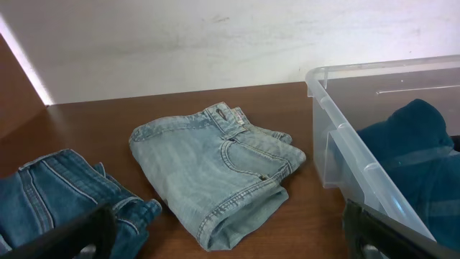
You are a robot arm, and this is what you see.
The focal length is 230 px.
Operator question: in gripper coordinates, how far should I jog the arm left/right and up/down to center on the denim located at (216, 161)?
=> It's 2.0 centimetres left and 11.5 centimetres down in the gripper's frame.
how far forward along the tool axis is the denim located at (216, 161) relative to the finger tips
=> Approximately 21.0 centimetres.
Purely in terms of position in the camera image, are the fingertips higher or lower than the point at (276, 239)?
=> The fingertips are higher in the camera image.
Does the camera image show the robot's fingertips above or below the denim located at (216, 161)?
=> The robot's fingertips appear below the denim located at (216, 161) in the camera image.
